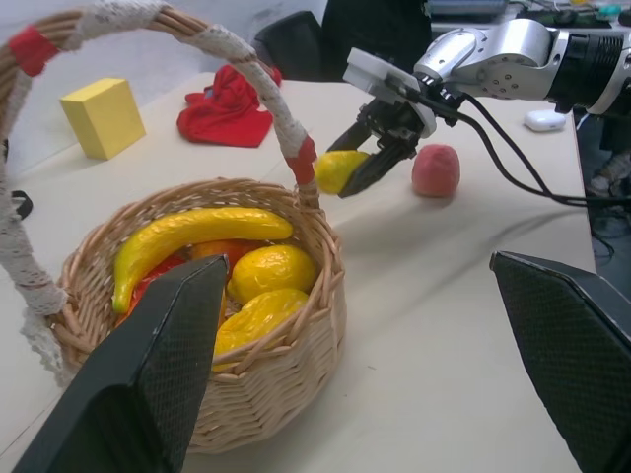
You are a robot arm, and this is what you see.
Operator: What's the range from the camera to the point at (627, 101)? In centimeters, please. Reply in plain English.
Robot: It's roughly 32.5 cm from the lens.
Operator: How far is the point at (162, 395) away from the point at (259, 414)? In centimeters, please. Reply in plain English.
Robot: That's roughly 18.0 cm.
Operator: What's the camera's distance to the point at (82, 163)? In centimeters, please. Reply in plain English.
Robot: It's 62.8 cm away.
Operator: Camera distance of the point at (320, 332)? In centimeters, please. Reply in plain English.
Robot: I'd say 22.7 cm.
Operator: Estimate how far from the lens the point at (100, 256) is. In centimeters, please. Reply in plain English.
Robot: It's about 29.3 cm away.
Operator: When you look at this photo, can you tell me which of the two, the point at (566, 172) or the point at (259, 414), is positioned farther away from the camera that took it? Reply in plain English.
Robot: I think the point at (566, 172).
Operator: If I'm looking through this camera, how far away is the point at (162, 395)? In centimeters, please. Reply in plain English.
Robot: Roughly 6.2 cm from the viewpoint.
